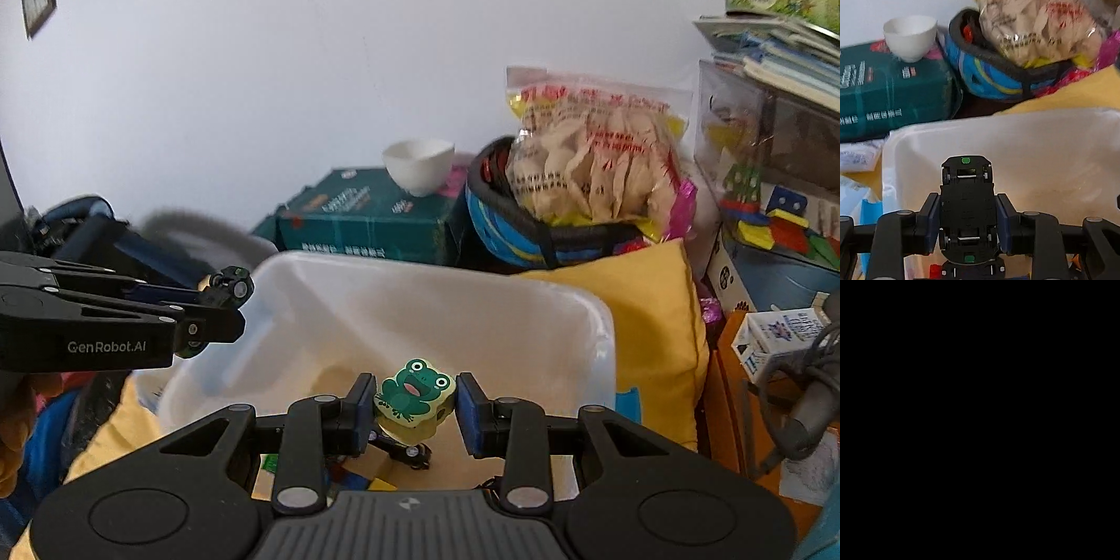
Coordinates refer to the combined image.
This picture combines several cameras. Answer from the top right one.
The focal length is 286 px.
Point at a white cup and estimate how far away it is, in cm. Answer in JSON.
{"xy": [910, 36], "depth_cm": 41.0}
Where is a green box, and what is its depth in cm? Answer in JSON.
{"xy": [876, 93], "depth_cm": 41.1}
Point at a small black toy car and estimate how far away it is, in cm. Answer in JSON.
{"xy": [967, 208], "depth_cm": 13.5}
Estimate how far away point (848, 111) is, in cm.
41.6
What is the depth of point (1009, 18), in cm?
43.6
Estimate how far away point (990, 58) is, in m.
0.428
